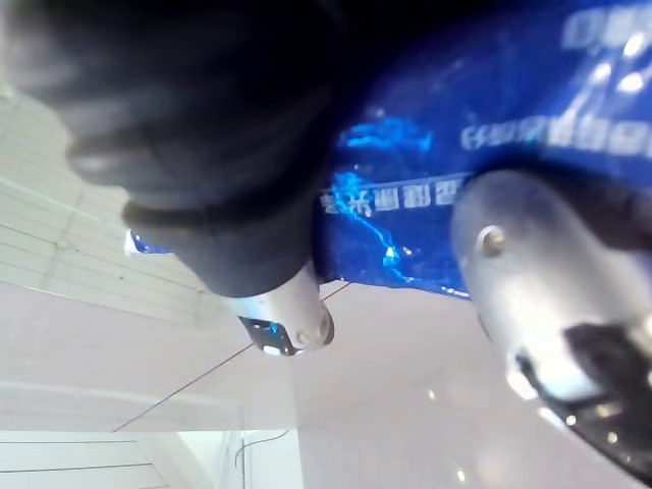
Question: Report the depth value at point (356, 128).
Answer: It's roughly 9.7 cm from the lens.

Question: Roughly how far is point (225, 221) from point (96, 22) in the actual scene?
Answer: They're about 4.4 cm apart.

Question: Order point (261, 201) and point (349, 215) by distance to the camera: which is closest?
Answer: Point (261, 201) is in front.

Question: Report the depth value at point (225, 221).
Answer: The depth is 7.8 cm.

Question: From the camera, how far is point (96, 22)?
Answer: Maybe 4.3 cm.

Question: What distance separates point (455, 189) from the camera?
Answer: It's roughly 9.2 cm from the lens.

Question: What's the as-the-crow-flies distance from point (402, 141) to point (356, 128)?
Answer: Best guess: 1.5 cm.

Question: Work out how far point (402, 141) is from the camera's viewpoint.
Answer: It's roughly 9.4 cm from the lens.

